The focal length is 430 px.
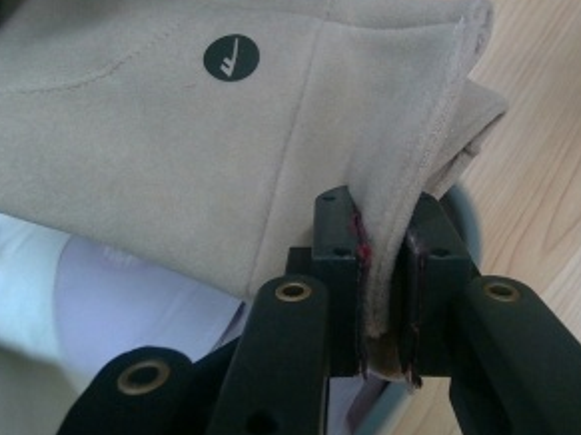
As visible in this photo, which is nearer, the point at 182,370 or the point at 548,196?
the point at 182,370

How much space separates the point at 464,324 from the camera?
0.221 feet

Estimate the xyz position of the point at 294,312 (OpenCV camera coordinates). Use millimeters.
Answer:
(1, 15, 68)

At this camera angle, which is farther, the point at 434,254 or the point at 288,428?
the point at 434,254

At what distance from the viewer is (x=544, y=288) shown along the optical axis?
0.19 metres

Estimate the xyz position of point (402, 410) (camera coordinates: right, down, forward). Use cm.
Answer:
(5.1, 8.8, 19.5)

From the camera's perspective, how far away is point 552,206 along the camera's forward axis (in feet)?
0.68

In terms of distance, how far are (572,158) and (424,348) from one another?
188 mm

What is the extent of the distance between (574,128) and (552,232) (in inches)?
2.42

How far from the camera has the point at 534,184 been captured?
21.3 centimetres

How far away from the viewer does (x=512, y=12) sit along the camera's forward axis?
258 millimetres

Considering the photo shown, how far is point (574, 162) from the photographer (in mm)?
210

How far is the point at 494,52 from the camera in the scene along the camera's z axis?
252mm

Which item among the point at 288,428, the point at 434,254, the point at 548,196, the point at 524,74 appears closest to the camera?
the point at 288,428

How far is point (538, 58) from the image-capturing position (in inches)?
9.44

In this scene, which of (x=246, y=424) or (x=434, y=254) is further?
(x=434, y=254)

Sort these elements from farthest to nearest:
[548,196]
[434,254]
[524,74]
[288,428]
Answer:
1. [524,74]
2. [548,196]
3. [434,254]
4. [288,428]

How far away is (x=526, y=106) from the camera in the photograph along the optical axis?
0.23m

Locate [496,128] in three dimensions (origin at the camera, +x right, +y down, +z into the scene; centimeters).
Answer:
(11.6, -5.0, 23.3)

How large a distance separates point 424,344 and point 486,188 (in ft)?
0.55

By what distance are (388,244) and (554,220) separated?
0.16 m

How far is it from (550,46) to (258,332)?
0.26 meters
